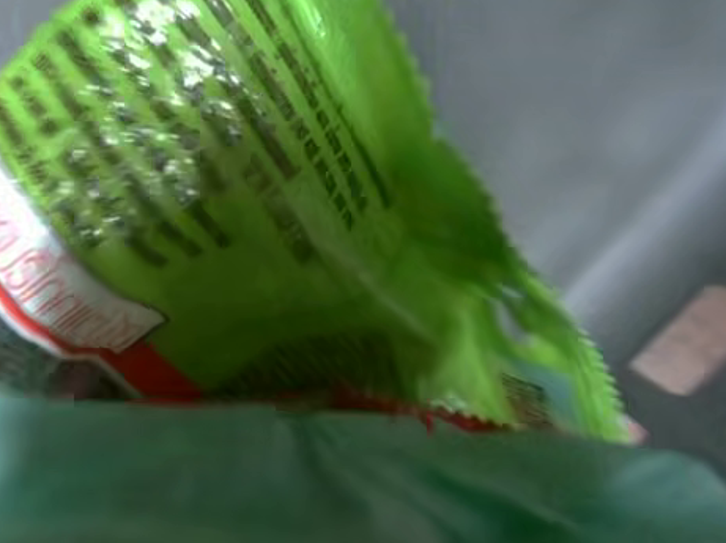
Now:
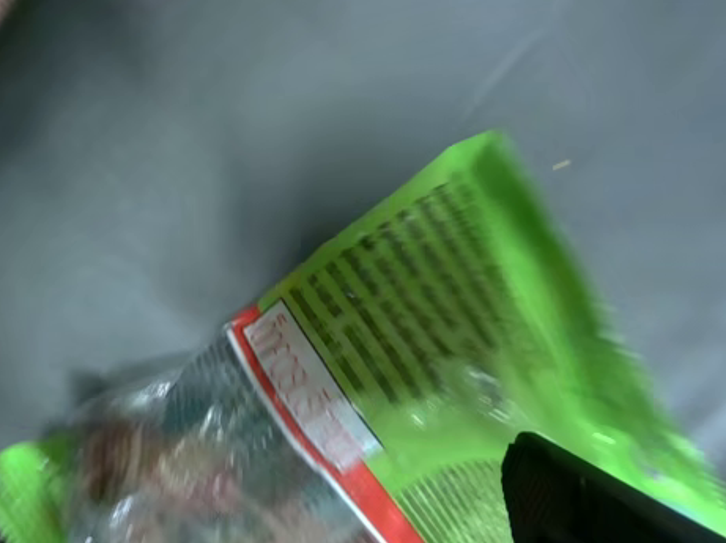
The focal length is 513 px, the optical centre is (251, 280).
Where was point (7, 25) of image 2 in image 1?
out of view
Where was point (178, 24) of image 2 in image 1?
out of view
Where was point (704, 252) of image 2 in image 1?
[578, 64]
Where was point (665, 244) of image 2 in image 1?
[534, 57]
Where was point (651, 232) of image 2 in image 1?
[518, 41]
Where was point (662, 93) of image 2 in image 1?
out of view
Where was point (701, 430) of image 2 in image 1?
[574, 284]
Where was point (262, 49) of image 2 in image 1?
out of view
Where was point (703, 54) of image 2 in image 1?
out of view
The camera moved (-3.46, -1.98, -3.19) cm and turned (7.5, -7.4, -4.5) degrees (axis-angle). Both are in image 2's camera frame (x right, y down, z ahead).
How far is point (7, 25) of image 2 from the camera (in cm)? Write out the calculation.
Match in image 1: out of view, so can't triangulate
Estimated depth: about 12.1 cm
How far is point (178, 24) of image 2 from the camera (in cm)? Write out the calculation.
Match in image 1: out of view, so can't triangulate
Estimated depth: about 12.7 cm
